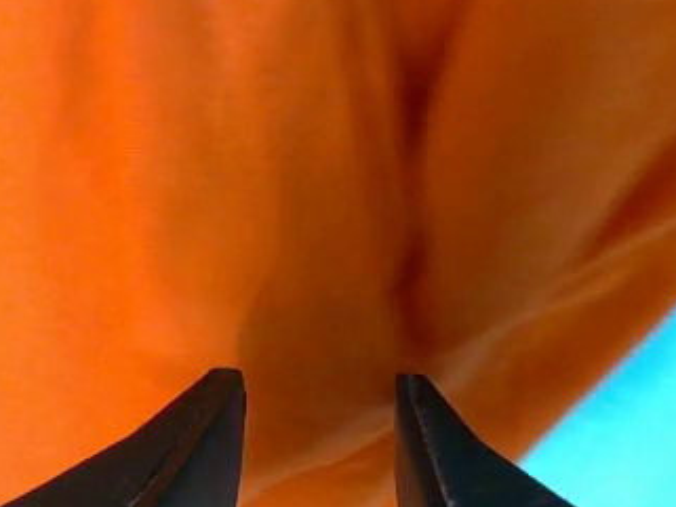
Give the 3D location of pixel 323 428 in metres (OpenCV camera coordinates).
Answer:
(-0.003, 0.037, 0.171)

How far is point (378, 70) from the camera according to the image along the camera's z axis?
0.14 meters

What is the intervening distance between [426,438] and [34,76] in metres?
0.09

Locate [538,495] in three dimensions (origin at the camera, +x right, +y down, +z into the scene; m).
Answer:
(0.022, 0.026, 0.087)

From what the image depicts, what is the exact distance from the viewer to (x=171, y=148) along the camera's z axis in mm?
145

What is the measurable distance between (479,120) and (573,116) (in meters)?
0.01

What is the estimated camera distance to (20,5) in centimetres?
13.9

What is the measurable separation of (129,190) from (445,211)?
5.7 cm

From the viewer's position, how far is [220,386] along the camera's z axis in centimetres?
13.6

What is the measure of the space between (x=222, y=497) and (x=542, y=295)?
0.07m

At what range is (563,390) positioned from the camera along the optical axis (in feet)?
0.58

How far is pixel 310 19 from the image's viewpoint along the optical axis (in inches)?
5.24

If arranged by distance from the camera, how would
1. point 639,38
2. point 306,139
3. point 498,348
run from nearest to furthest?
point 639,38 < point 306,139 < point 498,348

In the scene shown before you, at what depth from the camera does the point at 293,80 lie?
13.8 centimetres

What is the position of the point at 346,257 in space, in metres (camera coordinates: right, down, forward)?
(0.002, 0.001, 0.151)

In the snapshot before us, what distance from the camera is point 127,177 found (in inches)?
5.92

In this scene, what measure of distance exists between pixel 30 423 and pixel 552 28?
14.0cm

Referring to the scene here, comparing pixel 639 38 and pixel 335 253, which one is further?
pixel 335 253

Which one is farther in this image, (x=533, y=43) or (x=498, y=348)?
(x=498, y=348)

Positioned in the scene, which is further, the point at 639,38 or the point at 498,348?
the point at 498,348

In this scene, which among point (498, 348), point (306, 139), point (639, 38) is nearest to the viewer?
point (639, 38)

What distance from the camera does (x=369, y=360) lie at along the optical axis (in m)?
0.16

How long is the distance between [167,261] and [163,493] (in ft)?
0.23
